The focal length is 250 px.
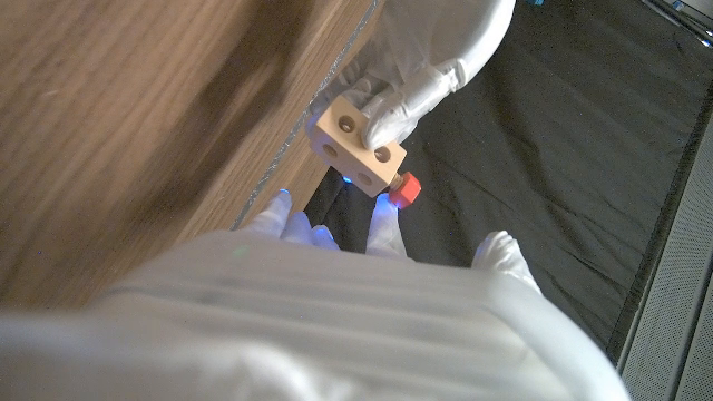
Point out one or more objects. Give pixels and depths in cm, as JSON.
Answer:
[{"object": "screw", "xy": [404, 189], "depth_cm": 17.6}, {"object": "wooden block", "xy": [359, 145], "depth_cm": 17.3}]

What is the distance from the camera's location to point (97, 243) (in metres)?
0.178

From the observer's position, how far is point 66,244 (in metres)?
0.161

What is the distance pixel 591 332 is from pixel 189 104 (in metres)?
0.887

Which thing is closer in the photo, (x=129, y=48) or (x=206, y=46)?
(x=129, y=48)

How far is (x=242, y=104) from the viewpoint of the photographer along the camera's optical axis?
0.239 m

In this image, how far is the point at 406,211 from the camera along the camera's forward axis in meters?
0.631

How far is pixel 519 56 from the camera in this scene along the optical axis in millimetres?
710

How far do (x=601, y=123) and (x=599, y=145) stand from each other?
6.2 centimetres

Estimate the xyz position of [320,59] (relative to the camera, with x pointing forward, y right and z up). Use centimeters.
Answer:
(32.5, -5.3, 18.1)

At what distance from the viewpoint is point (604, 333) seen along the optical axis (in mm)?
610

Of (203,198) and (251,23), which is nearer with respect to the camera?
(251,23)

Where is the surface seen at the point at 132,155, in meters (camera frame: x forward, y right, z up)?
(0.169, -0.156, 0.034)

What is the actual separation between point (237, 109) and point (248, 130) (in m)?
0.033

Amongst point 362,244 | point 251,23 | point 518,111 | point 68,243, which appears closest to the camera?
point 68,243

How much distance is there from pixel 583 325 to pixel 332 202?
679 millimetres

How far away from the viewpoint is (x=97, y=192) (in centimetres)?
16.1

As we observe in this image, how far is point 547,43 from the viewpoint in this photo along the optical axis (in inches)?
28.32
